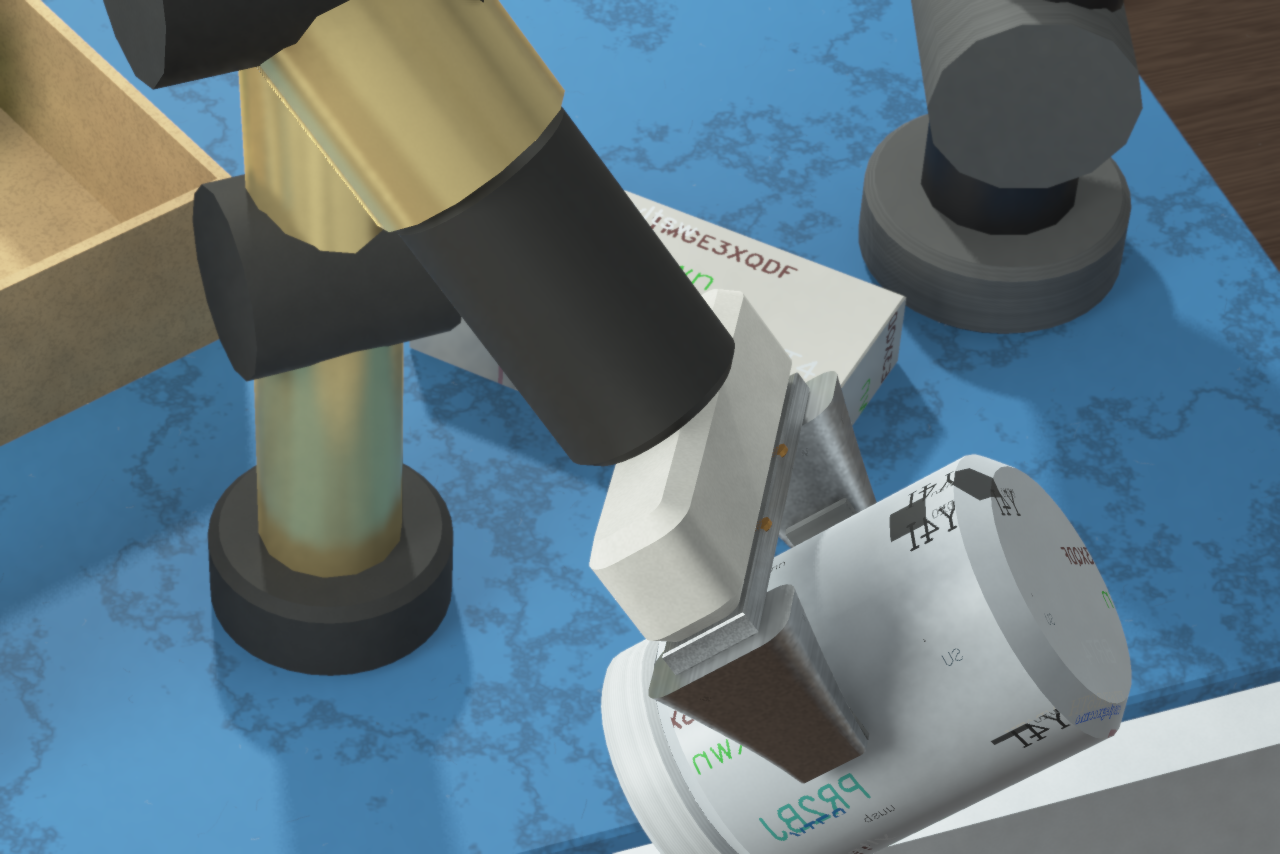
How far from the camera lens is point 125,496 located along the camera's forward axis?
1384 mm

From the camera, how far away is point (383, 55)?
2.605 feet

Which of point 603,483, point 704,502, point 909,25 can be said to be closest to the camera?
point 704,502

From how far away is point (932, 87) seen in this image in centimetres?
139.1

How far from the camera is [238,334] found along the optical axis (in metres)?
1.230

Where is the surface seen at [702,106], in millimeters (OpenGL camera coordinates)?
(26, 132, -1559)

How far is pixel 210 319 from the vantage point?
143.6 cm

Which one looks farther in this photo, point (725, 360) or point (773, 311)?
point (773, 311)

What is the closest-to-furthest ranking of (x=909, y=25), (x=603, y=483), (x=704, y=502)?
(x=704, y=502) → (x=603, y=483) → (x=909, y=25)

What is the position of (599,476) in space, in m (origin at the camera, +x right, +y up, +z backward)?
(-0.015, -0.018, -1.404)

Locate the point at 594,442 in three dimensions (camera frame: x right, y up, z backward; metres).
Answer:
(-0.010, -0.003, -0.834)

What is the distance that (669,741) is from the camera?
0.866 m

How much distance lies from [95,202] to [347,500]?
0.262 meters

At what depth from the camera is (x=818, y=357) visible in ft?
4.607

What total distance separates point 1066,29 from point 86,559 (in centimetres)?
40.2

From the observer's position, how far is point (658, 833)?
2.848ft

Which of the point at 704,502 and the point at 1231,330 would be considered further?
the point at 1231,330

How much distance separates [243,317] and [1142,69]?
5.732ft

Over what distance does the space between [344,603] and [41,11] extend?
0.988 ft

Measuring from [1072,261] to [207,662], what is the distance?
0.370m

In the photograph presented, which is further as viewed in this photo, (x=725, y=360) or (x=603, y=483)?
(x=603, y=483)

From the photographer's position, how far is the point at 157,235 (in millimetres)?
1388

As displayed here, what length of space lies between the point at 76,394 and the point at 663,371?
2.040 ft
